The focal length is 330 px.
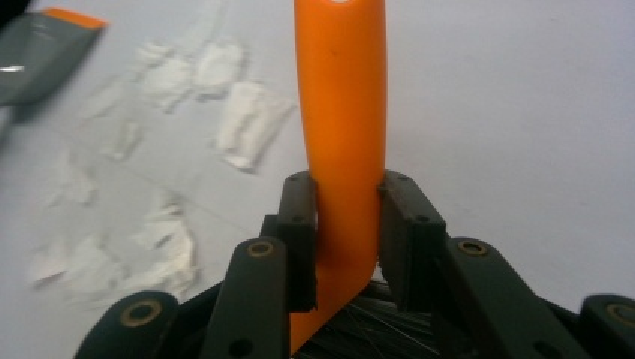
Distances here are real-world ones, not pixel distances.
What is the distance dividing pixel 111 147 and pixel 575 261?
0.34m

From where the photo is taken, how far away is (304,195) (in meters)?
0.09

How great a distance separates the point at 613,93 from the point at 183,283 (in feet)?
0.80

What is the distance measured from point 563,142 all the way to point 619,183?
25mm

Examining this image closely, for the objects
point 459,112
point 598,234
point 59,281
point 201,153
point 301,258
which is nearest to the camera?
point 301,258

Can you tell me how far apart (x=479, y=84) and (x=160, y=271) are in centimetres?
22.6

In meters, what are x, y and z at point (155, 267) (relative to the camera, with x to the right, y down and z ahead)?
(-0.112, 0.060, 0.225)

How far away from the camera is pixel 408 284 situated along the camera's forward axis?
0.258 ft

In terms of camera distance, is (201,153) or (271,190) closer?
(271,190)

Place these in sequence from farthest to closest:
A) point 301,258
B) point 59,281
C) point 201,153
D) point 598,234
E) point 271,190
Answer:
1. point 59,281
2. point 201,153
3. point 271,190
4. point 598,234
5. point 301,258

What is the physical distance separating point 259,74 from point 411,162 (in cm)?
12.8

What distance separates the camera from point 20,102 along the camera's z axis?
0.37 m

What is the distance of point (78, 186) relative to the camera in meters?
0.30

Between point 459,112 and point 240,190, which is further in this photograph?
point 240,190

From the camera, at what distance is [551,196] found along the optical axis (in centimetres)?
13.9

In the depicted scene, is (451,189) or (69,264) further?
(69,264)

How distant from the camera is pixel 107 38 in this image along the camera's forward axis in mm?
358

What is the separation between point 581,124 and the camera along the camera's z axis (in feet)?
0.46

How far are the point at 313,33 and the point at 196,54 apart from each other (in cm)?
22.6

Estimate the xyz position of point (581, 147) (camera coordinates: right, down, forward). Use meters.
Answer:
(0.114, -0.014, 0.139)

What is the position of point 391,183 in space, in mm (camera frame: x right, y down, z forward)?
(22, 1, 96)

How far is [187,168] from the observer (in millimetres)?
240

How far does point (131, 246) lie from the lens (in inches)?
9.59
